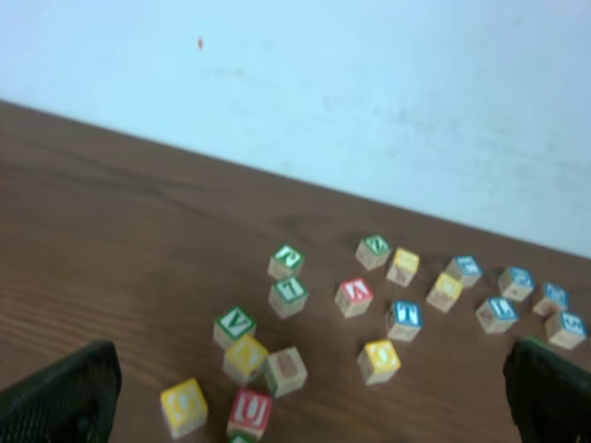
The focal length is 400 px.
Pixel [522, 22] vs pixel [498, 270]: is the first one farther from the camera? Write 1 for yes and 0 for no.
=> 0
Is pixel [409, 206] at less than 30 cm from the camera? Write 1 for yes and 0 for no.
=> 0
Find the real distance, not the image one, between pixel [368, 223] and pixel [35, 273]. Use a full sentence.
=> The real-world distance between pixel [368, 223] and pixel [35, 273] is approximately 41.6 cm.
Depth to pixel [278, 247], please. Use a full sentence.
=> From the lens, pixel [278, 247] is about 51.8 cm away.
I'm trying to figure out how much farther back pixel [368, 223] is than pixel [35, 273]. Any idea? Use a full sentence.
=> In this image, pixel [368, 223] is behind pixel [35, 273] by roughly 16.1 cm.
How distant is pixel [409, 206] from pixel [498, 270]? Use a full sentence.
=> The estimated distance from pixel [409, 206] to pixel [498, 270] is 15.9 cm.
